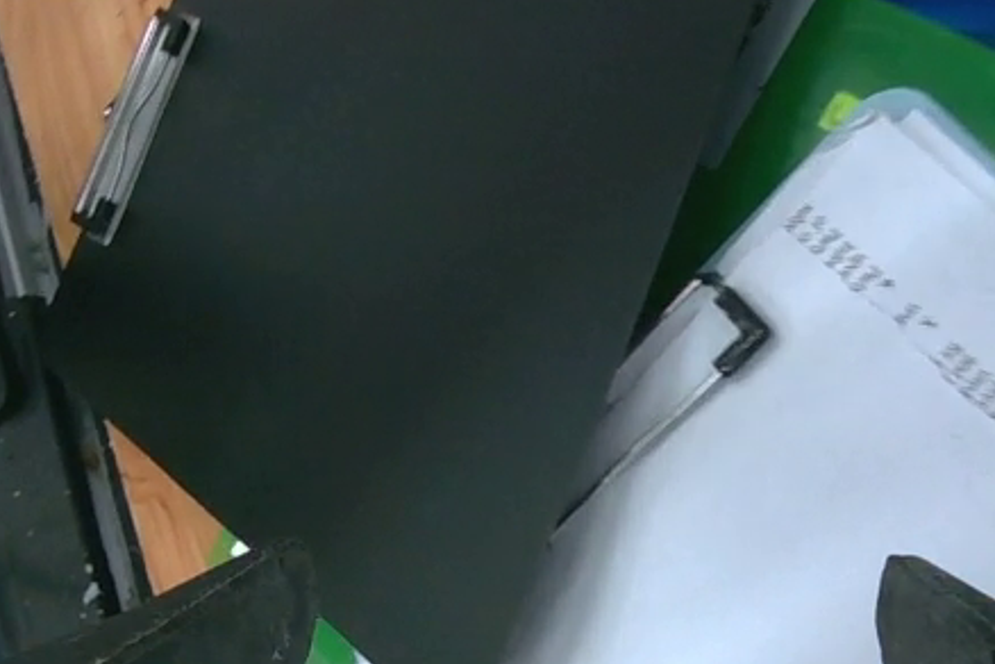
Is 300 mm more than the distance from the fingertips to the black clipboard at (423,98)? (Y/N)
Y
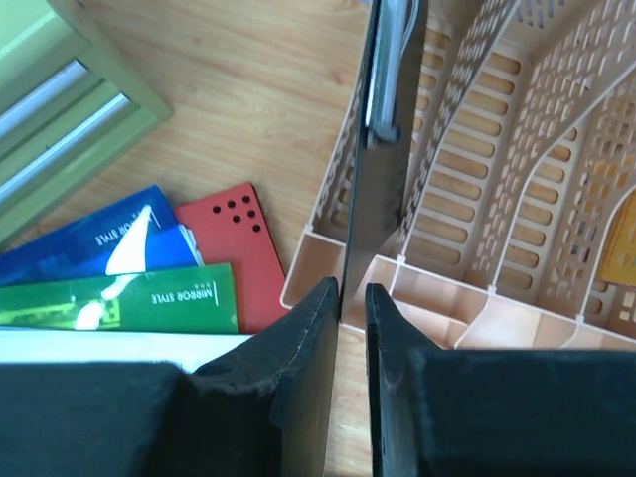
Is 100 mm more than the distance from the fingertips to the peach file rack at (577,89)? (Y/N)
N
